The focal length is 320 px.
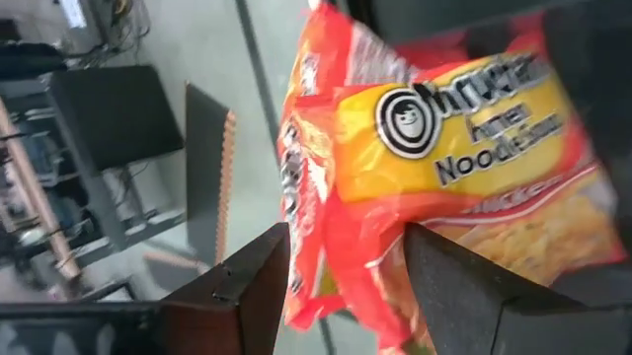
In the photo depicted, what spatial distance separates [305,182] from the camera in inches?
4.72

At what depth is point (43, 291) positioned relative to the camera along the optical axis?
7.666 feet

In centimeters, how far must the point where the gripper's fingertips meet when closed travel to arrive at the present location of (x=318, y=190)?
1.9

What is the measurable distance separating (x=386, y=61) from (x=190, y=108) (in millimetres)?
2140

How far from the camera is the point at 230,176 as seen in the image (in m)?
1.98

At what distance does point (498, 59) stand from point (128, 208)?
304.0 cm

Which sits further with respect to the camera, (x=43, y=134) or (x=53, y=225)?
(x=43, y=134)

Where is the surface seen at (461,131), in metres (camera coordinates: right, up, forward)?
(0.047, 0.016, 0.105)

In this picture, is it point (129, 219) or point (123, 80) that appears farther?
point (129, 219)

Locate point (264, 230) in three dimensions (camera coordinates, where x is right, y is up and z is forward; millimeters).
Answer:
(-328, -296, 1923)

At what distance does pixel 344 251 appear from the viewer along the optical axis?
10.9 centimetres

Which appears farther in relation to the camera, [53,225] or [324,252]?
[53,225]

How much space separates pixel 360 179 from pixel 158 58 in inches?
94.93

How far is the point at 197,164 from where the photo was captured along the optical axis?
7.241 feet

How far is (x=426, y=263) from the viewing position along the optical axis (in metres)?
0.09

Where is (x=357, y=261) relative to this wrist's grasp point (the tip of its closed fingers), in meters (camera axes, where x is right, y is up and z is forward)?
(0.003, -0.008, -0.003)

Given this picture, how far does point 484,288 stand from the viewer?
0.208 ft

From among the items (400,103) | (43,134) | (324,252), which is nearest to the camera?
(400,103)

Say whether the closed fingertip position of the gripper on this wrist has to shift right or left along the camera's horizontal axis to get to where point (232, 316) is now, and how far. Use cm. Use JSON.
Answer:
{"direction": "left", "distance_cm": 2.5}

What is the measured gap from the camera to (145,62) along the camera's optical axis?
2.23 m

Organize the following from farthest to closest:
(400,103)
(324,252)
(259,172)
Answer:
(259,172) > (324,252) > (400,103)

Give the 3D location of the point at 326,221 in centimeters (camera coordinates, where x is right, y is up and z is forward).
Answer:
(0.3, -1.4, 11.1)

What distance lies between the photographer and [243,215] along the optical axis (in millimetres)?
2028

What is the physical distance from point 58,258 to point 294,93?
9.031 feet

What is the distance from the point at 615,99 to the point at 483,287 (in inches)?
5.39

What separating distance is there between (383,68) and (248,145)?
1.72m

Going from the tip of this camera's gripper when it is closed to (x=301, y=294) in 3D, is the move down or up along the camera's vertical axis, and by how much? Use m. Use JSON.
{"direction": "down", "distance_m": 0.028}
